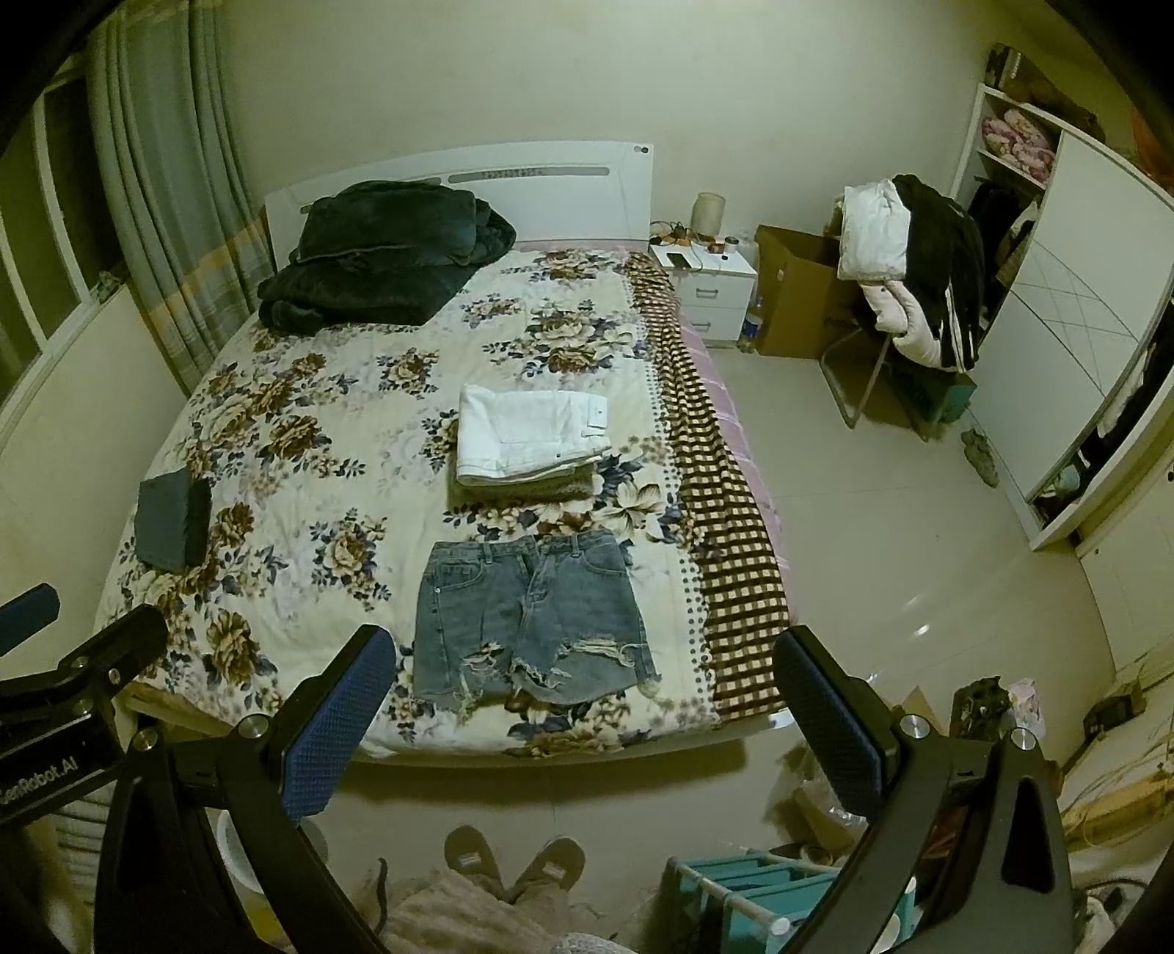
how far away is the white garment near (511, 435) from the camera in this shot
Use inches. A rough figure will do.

Approx. 38 in

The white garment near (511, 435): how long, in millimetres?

Approx. 318 mm

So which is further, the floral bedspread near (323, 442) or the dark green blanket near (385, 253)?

The dark green blanket

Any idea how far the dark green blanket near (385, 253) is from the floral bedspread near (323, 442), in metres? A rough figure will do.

Approx. 0.83 m

